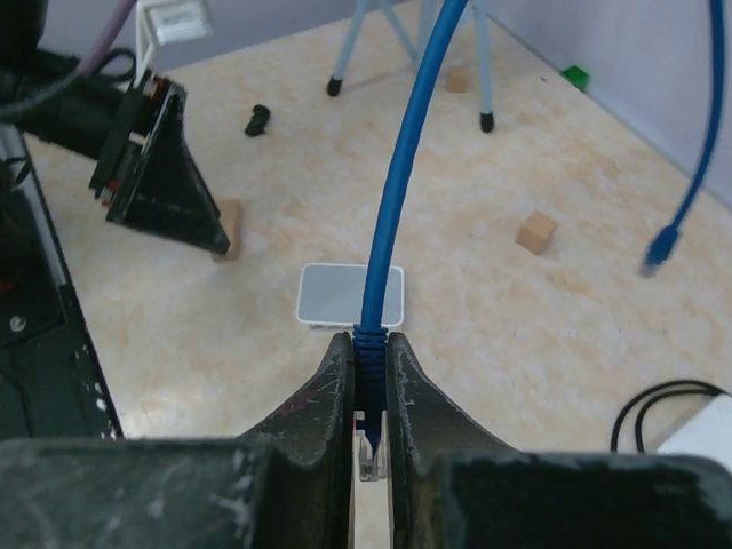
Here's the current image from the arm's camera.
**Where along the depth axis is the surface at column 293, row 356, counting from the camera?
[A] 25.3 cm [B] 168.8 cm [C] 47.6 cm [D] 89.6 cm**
C

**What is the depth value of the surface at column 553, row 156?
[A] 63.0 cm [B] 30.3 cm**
A

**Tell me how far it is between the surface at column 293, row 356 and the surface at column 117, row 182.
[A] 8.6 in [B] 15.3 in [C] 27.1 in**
A

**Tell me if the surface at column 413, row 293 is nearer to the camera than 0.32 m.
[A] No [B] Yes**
A

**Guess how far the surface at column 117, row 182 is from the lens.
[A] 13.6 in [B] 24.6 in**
A

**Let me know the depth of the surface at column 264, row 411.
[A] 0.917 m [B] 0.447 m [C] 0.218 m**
B

